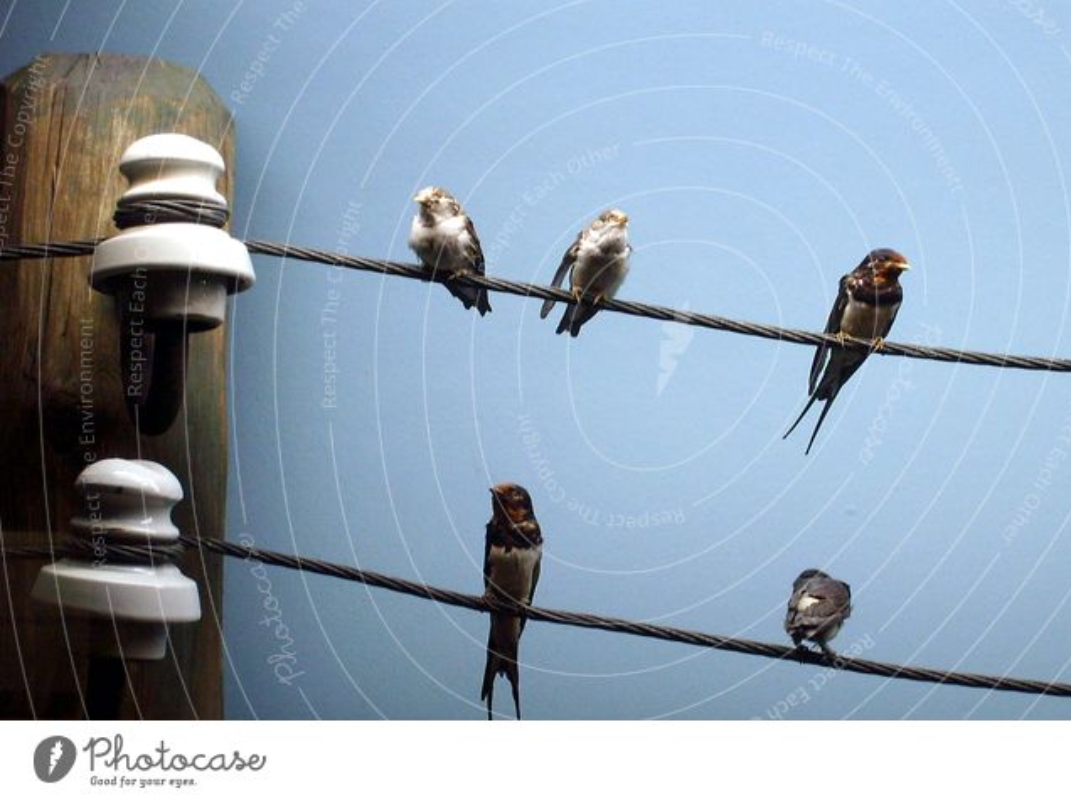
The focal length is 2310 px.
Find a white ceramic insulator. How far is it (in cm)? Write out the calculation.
Position in the image: (117, 581)
Endpoints: (122, 460), (127, 657)
Size in the image = √((127 - 122)² + (657 - 460)²) = 197 px
True size ≈ 13.3 cm
Depth = focal length × true size / size in the image = 2310 × 13.3 / 197 = 156.0 cm
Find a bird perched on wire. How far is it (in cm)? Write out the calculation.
Position in the image: (509, 581)
Endpoints: (489, 719), (516, 485)
Size in the image = √((516 - 489)² + (719 - 485)²) = 236 px
True size ≈ 16.4 cm
Depth = focal length × true size / size in the image = 2310 × 16.4 / 236 = 160.5 cm
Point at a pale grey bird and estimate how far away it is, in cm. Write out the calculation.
Position in the image: (448, 244)
Endpoints: (421, 189), (484, 313)
Size in the image = √((484 - 421)² + (313 - 189)²) = 139 px
True size ≈ 9.6 cm
Depth = focal length × true size / size in the image = 2310 × 9.6 / 139 = 159.5 cm
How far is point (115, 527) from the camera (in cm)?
156.4
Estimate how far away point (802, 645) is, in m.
1.63
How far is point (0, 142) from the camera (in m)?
1.59
